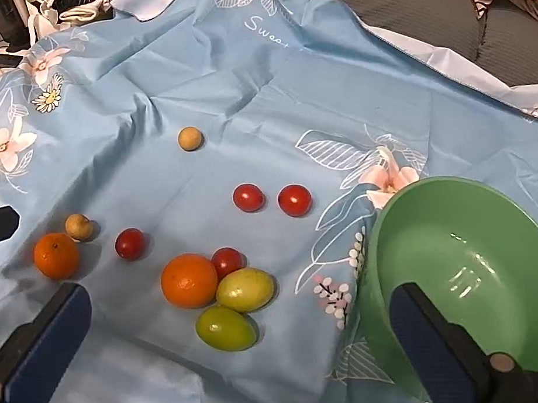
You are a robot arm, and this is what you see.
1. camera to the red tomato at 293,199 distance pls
13.5 inches
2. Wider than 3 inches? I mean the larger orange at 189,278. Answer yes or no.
no
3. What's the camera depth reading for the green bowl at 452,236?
12.5 inches
